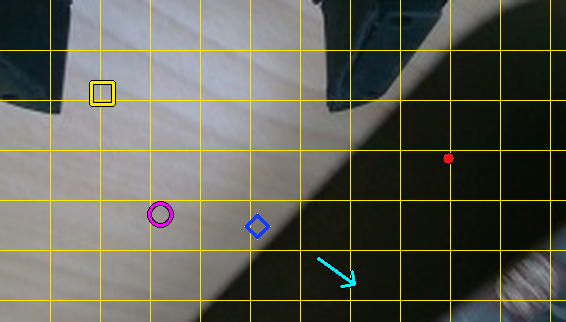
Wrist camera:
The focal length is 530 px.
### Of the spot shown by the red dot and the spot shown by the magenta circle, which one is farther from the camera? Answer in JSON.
{"answer": "spot shown by the magenta circle"}

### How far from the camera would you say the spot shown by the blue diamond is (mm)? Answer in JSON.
{"answer_mm": 190}

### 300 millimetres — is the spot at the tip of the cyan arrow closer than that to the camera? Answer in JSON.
{"answer": true}

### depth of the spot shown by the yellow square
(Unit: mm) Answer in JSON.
{"answer_mm": 143}

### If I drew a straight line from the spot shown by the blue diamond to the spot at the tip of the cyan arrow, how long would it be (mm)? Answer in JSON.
{"answer_mm": 54}

